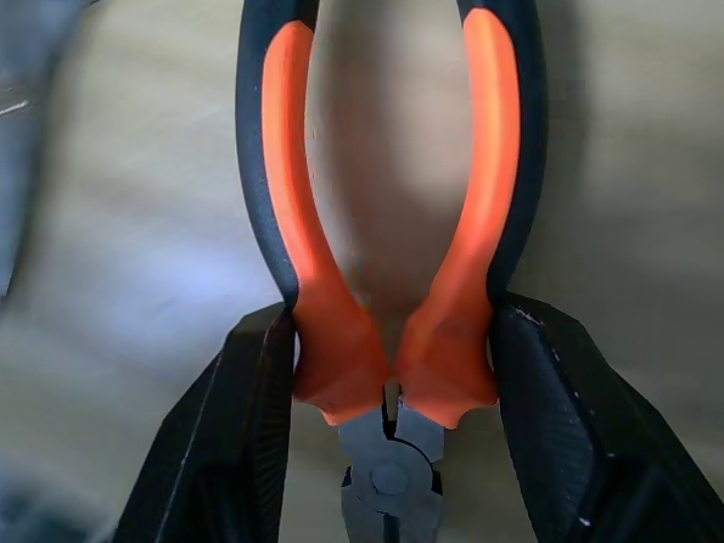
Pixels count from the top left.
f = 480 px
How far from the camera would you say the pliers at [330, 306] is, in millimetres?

about 88 millimetres

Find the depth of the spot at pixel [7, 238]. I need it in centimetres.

about 13.3 centimetres

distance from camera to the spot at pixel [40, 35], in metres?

about 0.116 metres

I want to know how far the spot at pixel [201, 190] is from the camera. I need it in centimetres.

about 11.4 centimetres

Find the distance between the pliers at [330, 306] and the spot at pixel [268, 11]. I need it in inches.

about 2.1 inches

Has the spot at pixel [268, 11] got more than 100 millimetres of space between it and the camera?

no

